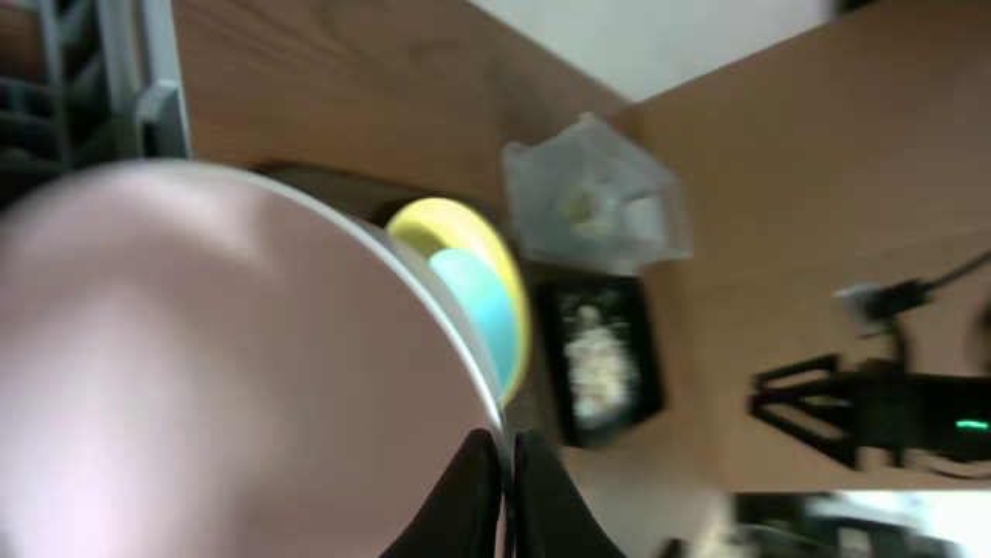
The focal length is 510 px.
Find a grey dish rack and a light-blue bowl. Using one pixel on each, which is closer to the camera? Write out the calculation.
Grey dish rack: at (98, 115), depth ~ 21.7 cm
Light-blue bowl: at (473, 281), depth ~ 45.4 cm
Comparison: 21.7 < 45.4
Closer: grey dish rack
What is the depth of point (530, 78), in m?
0.68
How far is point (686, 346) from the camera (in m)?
0.97
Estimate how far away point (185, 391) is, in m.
0.12
